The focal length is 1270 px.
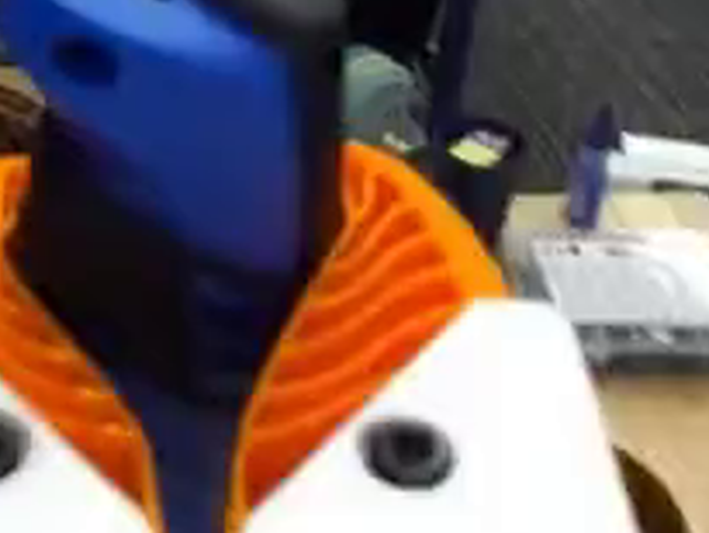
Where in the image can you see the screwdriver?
[160, 133]

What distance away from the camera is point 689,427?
3.139 ft

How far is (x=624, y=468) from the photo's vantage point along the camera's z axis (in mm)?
784

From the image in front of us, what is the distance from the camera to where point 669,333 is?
98.4cm

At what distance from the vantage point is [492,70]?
3201 mm

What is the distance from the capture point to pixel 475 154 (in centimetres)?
102.2
